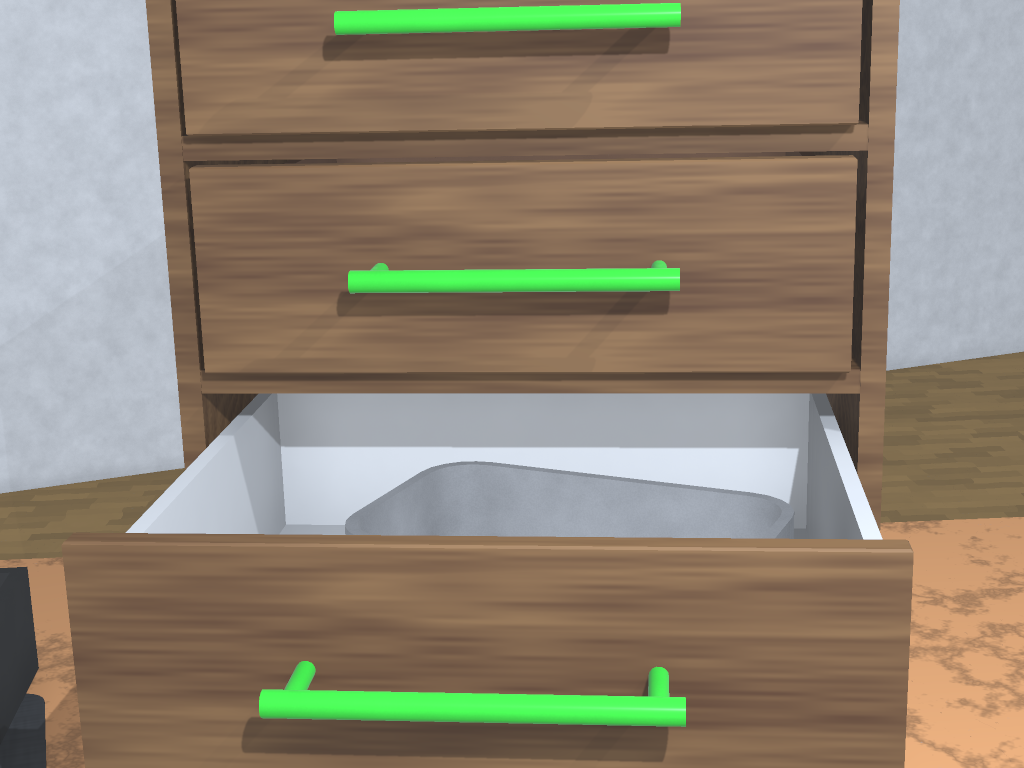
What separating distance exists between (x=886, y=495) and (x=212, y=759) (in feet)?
11.015

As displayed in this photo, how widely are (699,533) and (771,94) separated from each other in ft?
0.705

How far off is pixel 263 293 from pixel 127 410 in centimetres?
341.8

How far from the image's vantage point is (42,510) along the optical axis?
12.705 feet

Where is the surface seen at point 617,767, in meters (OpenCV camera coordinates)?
(0.042, 0.152, 0.614)

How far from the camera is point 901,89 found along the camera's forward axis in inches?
187.99

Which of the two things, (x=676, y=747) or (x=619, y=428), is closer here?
(x=676, y=747)

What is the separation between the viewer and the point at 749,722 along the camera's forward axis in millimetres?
604

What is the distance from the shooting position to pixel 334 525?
3.057 ft

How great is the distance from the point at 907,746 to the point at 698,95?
43.1 cm

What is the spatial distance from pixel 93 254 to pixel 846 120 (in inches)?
136.09

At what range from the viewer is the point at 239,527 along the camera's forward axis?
833mm

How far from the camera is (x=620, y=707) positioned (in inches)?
22.44

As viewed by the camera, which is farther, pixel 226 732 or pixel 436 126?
pixel 436 126

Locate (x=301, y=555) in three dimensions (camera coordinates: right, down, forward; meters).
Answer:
(-0.082, 0.067, 0.603)

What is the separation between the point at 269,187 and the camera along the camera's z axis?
2.546ft

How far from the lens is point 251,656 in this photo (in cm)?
61.7

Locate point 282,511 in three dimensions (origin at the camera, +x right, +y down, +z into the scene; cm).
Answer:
(-13.8, 7.6, 92.7)

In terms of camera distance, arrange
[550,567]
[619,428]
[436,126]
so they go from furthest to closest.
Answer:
[619,428], [436,126], [550,567]

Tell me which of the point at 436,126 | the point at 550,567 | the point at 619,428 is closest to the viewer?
the point at 550,567

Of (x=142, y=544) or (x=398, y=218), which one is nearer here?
(x=142, y=544)

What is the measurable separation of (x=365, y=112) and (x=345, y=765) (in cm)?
31.9

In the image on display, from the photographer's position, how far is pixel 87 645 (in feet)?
2.041
